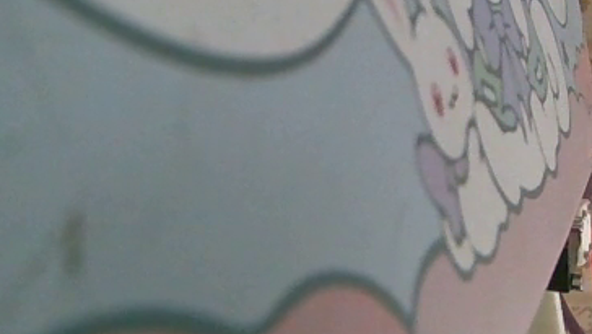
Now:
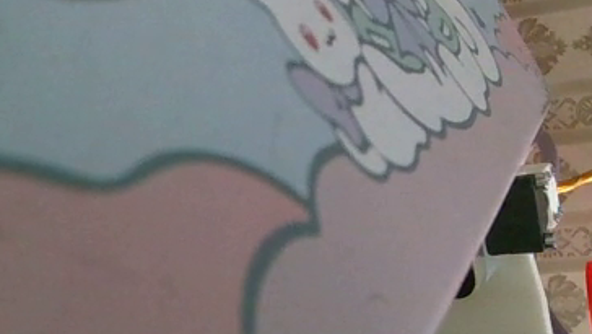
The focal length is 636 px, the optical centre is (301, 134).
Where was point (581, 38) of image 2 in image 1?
out of view
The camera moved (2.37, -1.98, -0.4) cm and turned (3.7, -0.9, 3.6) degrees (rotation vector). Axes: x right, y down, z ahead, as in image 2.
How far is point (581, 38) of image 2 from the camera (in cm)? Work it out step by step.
In image 1: out of view, so can't triangulate
Depth by eye: about 65.5 cm
